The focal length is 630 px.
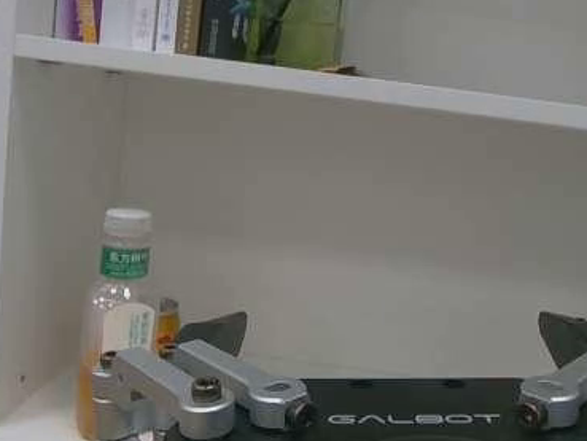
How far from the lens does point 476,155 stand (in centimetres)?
73.3

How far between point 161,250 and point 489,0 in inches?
19.58

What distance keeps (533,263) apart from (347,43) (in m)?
0.349

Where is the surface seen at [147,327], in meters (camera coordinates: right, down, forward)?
(-0.128, 0.094, 0.581)

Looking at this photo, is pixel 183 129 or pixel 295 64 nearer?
pixel 295 64

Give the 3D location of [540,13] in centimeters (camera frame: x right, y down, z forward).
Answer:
(28.8, -24.2, 69.4)

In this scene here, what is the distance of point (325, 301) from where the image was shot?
78.7 cm

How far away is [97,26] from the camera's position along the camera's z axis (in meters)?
0.583

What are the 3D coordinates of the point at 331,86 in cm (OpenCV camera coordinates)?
(3.2, -10.9, 50.5)

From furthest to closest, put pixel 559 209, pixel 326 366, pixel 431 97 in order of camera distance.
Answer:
pixel 326 366 > pixel 559 209 > pixel 431 97

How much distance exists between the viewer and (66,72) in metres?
0.624

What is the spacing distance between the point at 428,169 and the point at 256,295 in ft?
0.864

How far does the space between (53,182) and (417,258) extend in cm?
41.4

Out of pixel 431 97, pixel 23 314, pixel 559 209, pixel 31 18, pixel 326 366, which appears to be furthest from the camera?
pixel 326 366

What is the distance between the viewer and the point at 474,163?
73.4 cm

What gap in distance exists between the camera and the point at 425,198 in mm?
749

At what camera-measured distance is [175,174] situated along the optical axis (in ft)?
2.575

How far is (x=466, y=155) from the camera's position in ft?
2.409

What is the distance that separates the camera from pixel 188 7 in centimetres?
56.1

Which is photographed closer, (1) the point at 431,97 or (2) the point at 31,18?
(1) the point at 431,97

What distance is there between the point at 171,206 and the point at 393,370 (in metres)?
0.343

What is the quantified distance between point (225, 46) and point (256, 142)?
204 millimetres
